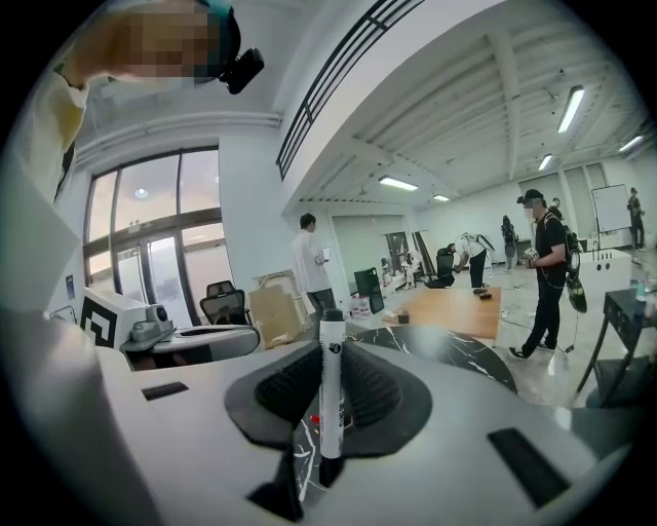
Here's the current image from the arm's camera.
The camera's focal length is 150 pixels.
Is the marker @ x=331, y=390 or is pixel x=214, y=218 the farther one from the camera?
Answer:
pixel x=214, y=218
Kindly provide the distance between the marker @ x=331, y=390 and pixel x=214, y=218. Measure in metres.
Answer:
3.63
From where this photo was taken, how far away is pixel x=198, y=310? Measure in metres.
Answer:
2.43
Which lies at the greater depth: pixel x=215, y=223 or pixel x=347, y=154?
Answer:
pixel x=215, y=223
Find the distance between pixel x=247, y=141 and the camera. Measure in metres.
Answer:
2.82
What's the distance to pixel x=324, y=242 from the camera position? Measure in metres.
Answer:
3.54
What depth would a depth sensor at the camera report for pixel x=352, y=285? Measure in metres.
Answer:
3.82
